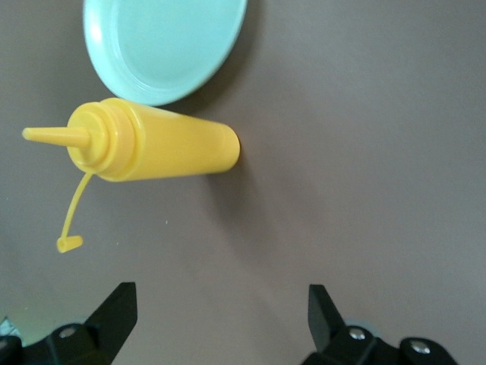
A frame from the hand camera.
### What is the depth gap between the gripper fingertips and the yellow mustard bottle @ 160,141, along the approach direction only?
20 mm

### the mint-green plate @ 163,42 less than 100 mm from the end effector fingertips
no

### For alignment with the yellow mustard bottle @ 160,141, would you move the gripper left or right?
left

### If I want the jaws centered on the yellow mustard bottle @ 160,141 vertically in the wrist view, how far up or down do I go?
83 mm up

